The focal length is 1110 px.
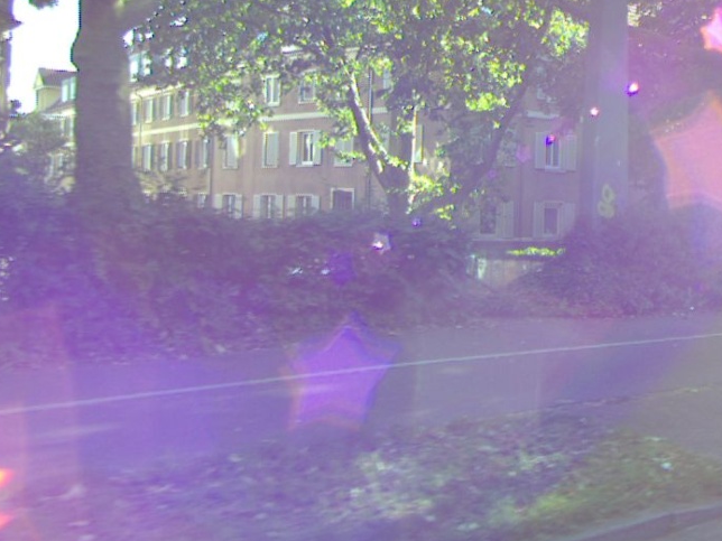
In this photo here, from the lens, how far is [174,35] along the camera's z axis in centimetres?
3370

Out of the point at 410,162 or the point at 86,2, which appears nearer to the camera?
the point at 86,2

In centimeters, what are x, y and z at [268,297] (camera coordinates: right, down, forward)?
(-83, 22, 1032)

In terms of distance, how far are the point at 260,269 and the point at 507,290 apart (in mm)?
3769

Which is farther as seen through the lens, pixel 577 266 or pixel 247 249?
pixel 577 266

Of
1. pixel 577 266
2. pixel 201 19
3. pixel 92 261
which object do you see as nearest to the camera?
pixel 92 261

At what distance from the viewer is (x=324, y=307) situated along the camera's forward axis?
10.6m

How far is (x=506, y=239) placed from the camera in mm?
47592

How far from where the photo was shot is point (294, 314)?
1040 cm

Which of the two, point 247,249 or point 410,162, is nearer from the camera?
point 247,249

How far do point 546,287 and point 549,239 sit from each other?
2.95 feet

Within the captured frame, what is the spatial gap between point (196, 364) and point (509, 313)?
4.98m

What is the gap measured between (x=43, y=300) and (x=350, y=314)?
2.83m

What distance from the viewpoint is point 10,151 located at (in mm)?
8970

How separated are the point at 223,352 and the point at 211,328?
92 cm

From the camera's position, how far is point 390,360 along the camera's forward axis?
8.93 metres

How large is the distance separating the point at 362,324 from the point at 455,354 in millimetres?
1672

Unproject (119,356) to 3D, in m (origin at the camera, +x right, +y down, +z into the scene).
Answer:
(-1.85, 0.63, 8.90)

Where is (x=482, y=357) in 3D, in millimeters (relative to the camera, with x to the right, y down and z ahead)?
(1011, 680, 9137)

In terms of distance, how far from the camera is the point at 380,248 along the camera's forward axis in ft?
36.1

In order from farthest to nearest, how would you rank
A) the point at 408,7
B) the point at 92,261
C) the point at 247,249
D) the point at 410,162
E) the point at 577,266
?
the point at 410,162
the point at 408,7
the point at 577,266
the point at 247,249
the point at 92,261

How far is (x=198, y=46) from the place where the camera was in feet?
101

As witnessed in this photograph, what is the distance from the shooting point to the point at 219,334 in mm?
9853
